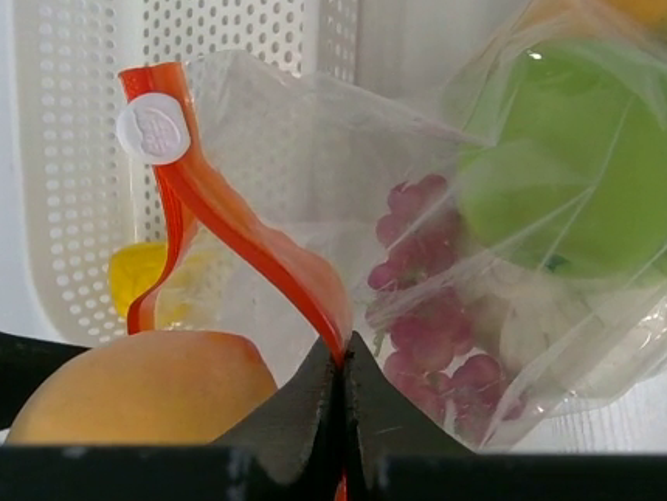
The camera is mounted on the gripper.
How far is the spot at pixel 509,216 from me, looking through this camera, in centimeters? The depth is 27.6 cm.
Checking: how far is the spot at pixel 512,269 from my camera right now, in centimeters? 28.5 cm.
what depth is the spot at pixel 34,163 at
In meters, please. Close to 0.435 m.
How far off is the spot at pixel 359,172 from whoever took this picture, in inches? Its depth is about 14.2 in.
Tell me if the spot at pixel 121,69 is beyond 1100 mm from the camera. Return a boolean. False
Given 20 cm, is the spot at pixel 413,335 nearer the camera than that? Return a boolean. False
